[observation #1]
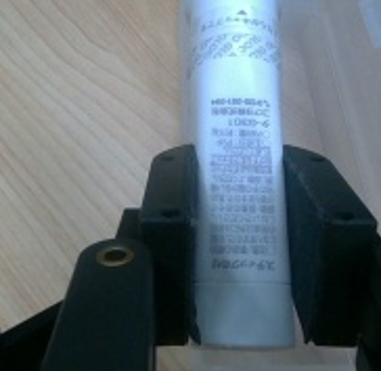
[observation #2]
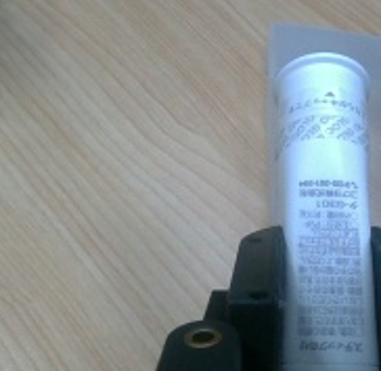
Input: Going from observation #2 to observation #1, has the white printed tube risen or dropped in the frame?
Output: risen
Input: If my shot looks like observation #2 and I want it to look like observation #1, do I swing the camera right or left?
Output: right
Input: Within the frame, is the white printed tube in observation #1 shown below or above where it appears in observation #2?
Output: above
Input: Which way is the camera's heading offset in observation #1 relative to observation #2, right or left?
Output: right
